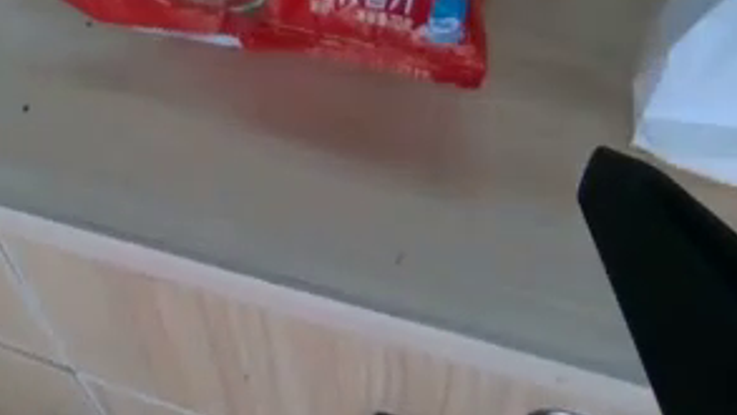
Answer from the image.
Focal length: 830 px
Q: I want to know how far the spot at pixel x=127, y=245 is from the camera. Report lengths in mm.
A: 278
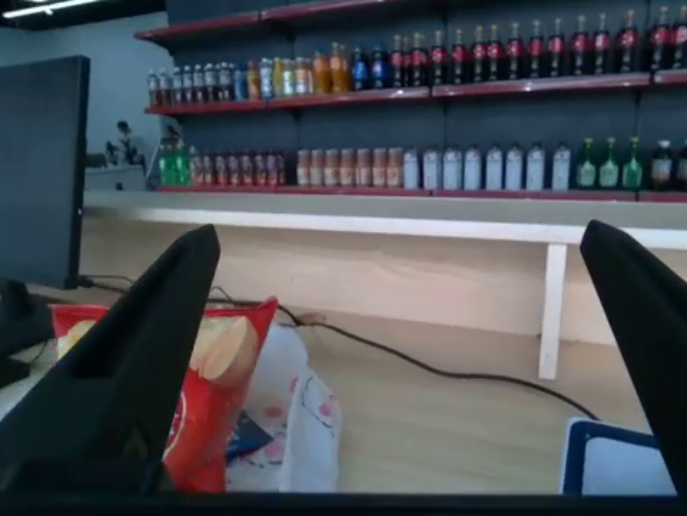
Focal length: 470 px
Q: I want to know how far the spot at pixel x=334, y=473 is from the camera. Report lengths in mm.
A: 357
